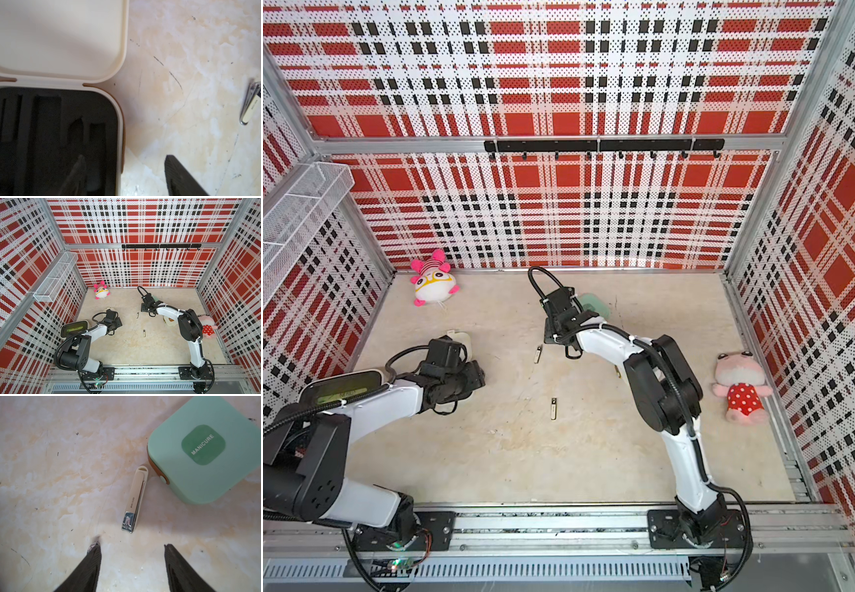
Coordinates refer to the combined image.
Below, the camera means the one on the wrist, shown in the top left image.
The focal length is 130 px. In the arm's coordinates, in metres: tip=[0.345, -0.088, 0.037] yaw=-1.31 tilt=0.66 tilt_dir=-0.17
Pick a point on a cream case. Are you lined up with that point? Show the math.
Cream case: at (121, 124)
Spot straight below the gripper: (119, 155)
Gap right in the picture ≈ 0.001 m
Gap up in the picture ≈ 0.024 m
Picture right, in the arm's axes = (cos(yaw), sin(yaw)) = (cos(-1.31), sin(-1.31)) = (0.258, -0.966)
Picture up, in the arm's axes = (-sin(yaw), cos(yaw)) = (0.966, 0.258)
Move = gap right × picture right + gap up × picture up = 0.001 × (0.258, -0.966) + 0.024 × (0.966, 0.258) = (0.023, 0.005) m
Target = tip + move = (0.345, -0.088) + (0.023, 0.005) = (0.368, -0.083) m
Length of the move = √(0.023² + 0.005²) = 0.024 m
Lined up (within 0.02 m)? 0.024 ≥ 0.02, so no
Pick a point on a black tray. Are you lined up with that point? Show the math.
Black tray: at (33, 144)
Spot straight below the gripper: (119, 155)
Gap right in the picture ≈ -0.063 m
Gap up in the picture ≈ 0.014 m
Picture right, in the arm's axes = (cos(yaw), sin(yaw)) = (cos(-1.31), sin(-1.31)) = (0.258, -0.966)
Picture up, in the arm's axes = (-sin(yaw), cos(yaw)) = (0.966, 0.258)
Move = gap right × picture right + gap up × picture up = -0.063 × (0.258, -0.966) + 0.014 × (0.966, 0.258) = (-0.003, 0.064) m
Target = tip + move = (0.345, -0.088) + (-0.003, 0.064) = (0.342, -0.024) m
Length of the move = √((-0.003)² + 0.064²) = 0.064 m
Lined up (within 0.02 m)? 0.064 ≥ 0.02, so no
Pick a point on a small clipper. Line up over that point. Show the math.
Small clipper: at (252, 104)
Spot straight below the gripper: (119, 155)
Gap right in the picture ≈ 0.176 m
Gap up in the picture ≈ 0.039 m
Picture right, in the arm's axes = (cos(yaw), sin(yaw)) = (cos(-1.31), sin(-1.31)) = (0.258, -0.966)
Picture up, in the arm's axes = (-sin(yaw), cos(yaw)) = (0.966, 0.258)
Move = gap right × picture right + gap up × picture up = 0.176 × (0.258, -0.966) + 0.039 × (0.966, 0.258) = (0.083, -0.160) m
Target = tip + move = (0.345, -0.088) + (0.083, -0.160) = (0.428, -0.248) m
Length of the move = √(0.083² + (-0.160)²) = 0.180 m
Lined up already (within 0.02 m)? 0.180 ≥ 0.02, so no
